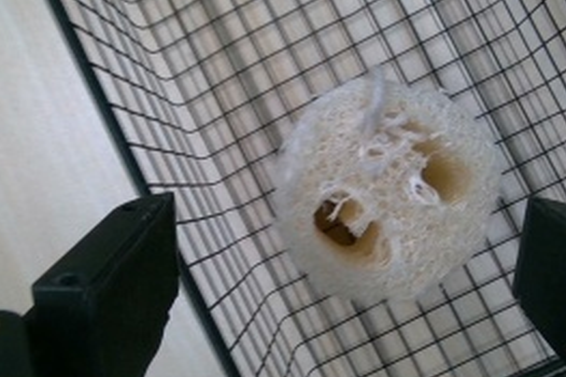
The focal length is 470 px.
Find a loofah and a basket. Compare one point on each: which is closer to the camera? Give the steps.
Loofah: pixel (388, 177), depth ≈ 12.5 cm
Basket: pixel (220, 20), depth ≈ 21.1 cm
Depths: 12.5 < 21.1
Closer to the camera: loofah
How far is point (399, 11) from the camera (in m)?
0.205
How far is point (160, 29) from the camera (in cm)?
21.3
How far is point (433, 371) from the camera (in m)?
0.203
